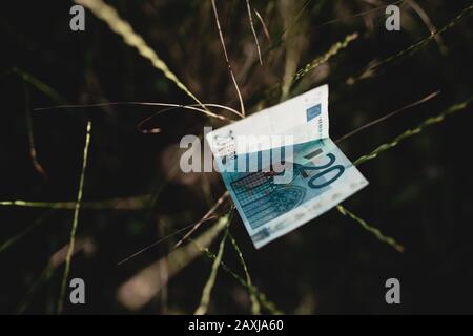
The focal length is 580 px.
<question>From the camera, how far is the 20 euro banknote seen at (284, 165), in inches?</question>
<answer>13.2 in</answer>
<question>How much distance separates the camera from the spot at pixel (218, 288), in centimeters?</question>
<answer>41.0 cm</answer>
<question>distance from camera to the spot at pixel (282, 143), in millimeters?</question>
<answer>332 mm</answer>
